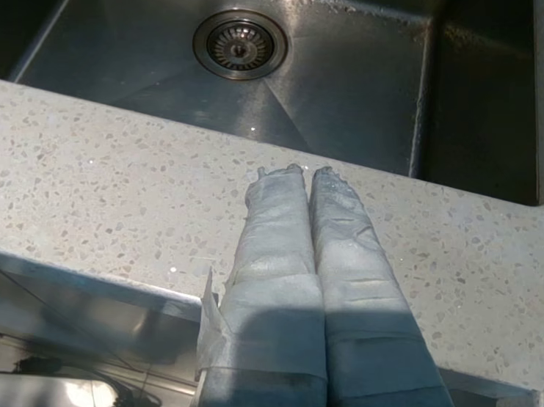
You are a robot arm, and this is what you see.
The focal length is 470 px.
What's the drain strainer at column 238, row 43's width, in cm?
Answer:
12.2
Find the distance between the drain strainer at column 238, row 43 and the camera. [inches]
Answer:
24.5
